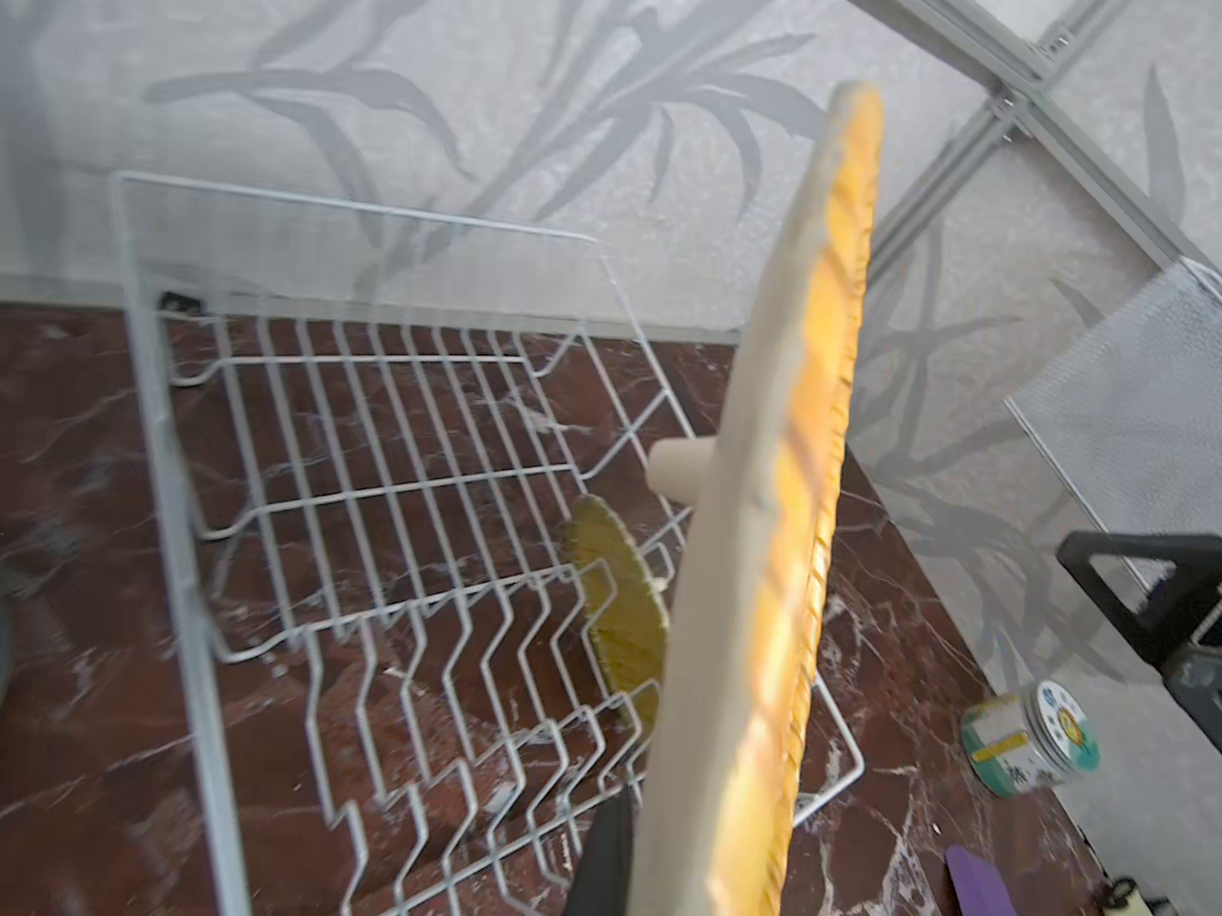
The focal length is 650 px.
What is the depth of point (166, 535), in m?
0.367
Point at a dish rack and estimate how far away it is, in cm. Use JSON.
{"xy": [400, 376], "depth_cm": 53.1}
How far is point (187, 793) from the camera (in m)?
0.322
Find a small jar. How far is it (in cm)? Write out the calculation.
Location: (1025, 735)
Edge pixels: (971, 764), (1085, 717)
Span in pixels = sqrt((1085 - 971)^2 + (764 - 717)^2) = 123 px
Physical span: about 11.1 cm
Depth = focal length * physical span / span in pixels = 650 * 11.1 / 123 = 58.7 cm
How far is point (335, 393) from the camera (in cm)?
49.1
